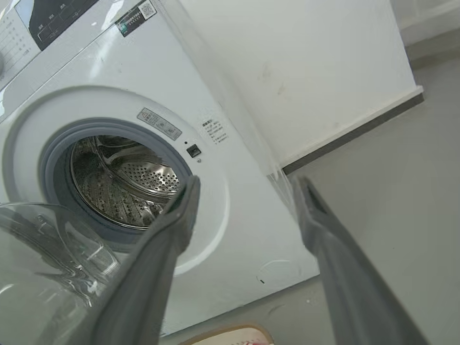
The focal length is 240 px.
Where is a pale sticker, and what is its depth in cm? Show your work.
Location: (148, 116)
Edges: (141, 112), (179, 135)
Size in pixels = √((179 − 141)² + (135 − 112)²) = 44 px
Real size ≈ 8.1 cm
Distance = focal length × real size ÷ size in pixels = 240 × 8.1 ÷ 44 = 44.2 cm
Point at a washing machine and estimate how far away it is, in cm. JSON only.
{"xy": [82, 115], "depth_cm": 44.1}
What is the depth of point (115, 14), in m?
0.357
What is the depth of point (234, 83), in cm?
98.2
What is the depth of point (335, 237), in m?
0.076
